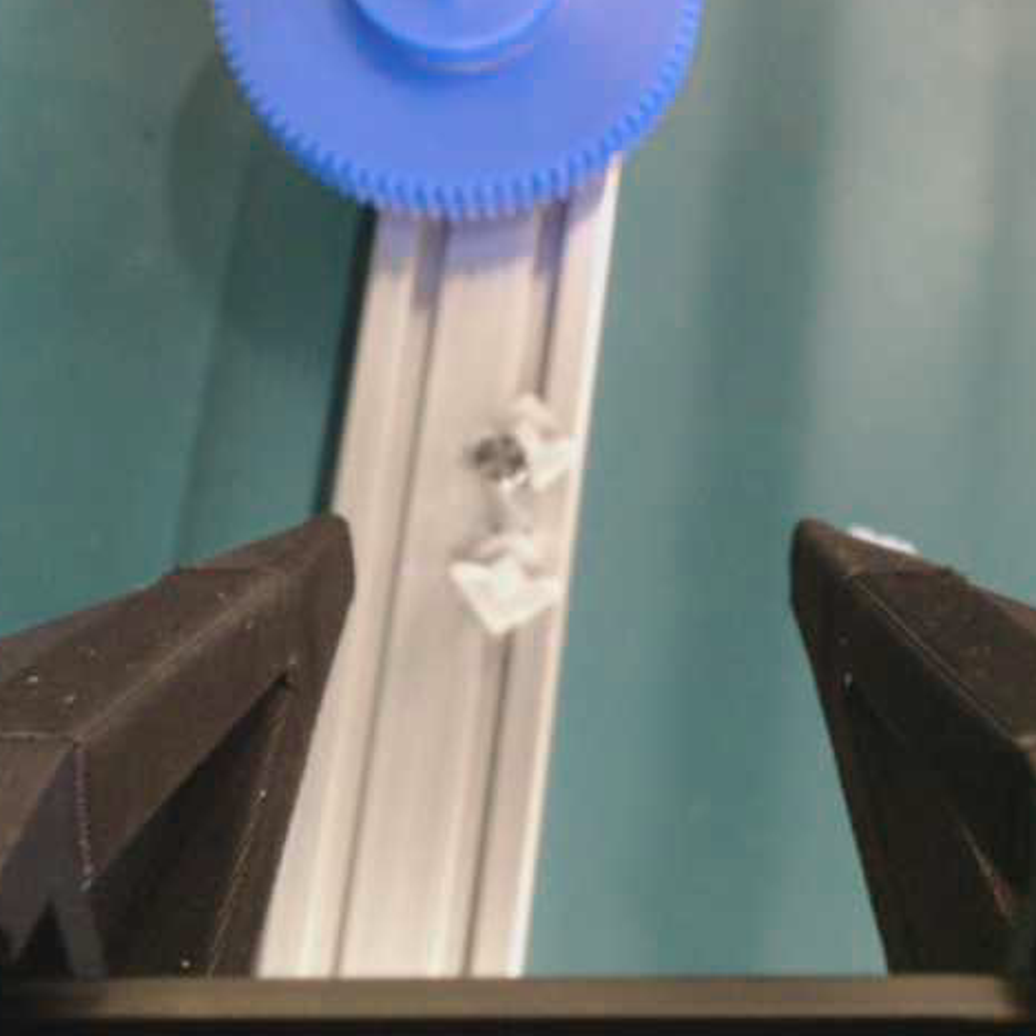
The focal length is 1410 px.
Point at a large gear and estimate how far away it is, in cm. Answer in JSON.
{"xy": [459, 96], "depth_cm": 31.7}
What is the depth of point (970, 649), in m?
0.115
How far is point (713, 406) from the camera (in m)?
0.350
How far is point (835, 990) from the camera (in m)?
0.082
